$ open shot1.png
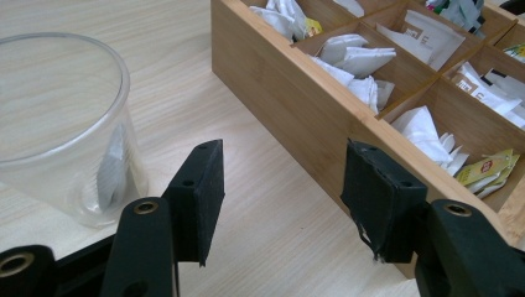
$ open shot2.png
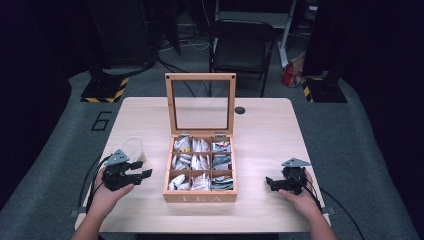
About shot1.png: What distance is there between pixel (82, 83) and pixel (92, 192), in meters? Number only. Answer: 0.055
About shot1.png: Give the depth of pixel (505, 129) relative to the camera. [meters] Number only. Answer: 0.159
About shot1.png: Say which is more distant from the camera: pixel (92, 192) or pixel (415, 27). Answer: pixel (415, 27)
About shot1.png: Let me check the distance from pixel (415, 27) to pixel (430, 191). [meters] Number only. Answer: 0.165
